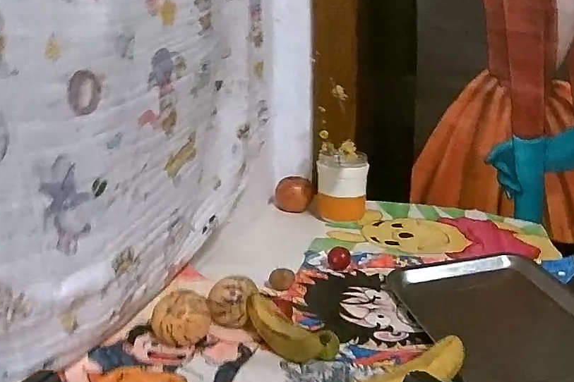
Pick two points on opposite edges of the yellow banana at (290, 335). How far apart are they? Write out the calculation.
Actual span ~ 8.8 cm
Edge pixels: (247, 312), (331, 358)
Span in pixels = sqrt((331 - 247)**2 + (358 - 312)**2) = 96 px
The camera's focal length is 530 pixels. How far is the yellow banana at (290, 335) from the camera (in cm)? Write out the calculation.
Depth = focal length * actual span / span in pixels = 530 * 8.8 / 96 = 48.6 cm
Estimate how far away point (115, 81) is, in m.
0.39
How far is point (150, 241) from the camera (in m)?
0.49
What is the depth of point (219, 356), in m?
0.47
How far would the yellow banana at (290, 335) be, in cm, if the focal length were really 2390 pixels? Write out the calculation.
Depth = focal length * actual span / span in pixels = 2390 * 8.8 / 96 = 219.1 cm
